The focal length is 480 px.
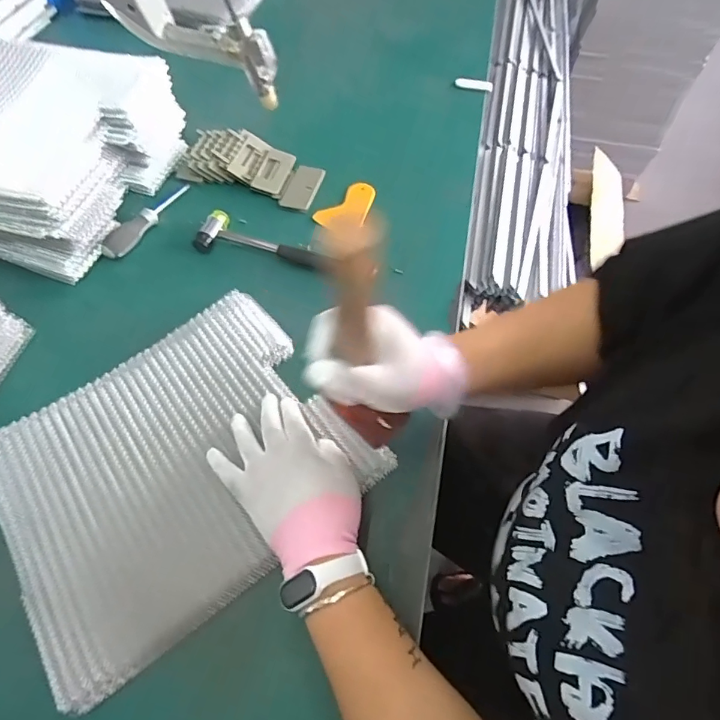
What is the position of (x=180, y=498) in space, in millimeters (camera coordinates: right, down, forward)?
(-171, 132, 457)

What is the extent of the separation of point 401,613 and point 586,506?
0.195 meters

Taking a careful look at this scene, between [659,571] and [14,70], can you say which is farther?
[14,70]

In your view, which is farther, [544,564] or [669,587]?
[544,564]

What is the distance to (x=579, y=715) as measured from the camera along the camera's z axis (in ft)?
0.818

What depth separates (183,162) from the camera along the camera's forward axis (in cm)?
69.3

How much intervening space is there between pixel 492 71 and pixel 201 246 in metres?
0.809

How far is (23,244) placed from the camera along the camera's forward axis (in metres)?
0.618

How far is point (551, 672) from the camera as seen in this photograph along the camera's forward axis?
270 millimetres

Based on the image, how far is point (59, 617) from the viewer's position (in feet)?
1.325

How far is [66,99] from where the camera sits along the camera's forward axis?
0.584m

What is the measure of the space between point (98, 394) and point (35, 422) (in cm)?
6.5

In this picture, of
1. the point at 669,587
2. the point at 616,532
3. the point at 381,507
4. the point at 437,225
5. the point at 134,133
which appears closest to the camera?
the point at 669,587

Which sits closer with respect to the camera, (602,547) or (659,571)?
(659,571)

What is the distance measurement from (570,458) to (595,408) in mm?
55

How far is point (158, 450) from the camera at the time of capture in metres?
0.483

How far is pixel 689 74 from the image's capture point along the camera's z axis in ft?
4.680

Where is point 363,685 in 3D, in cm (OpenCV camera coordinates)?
(0.2, 23.2, 34.1)

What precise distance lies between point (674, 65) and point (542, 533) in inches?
64.44

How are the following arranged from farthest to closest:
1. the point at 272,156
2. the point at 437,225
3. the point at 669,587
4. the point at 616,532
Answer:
the point at 437,225 → the point at 272,156 → the point at 616,532 → the point at 669,587

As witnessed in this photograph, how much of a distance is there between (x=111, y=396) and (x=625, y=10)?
1509 mm

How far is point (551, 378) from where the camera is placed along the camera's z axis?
425mm

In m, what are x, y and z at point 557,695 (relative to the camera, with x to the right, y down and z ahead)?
(0.109, 0.186, 0.264)
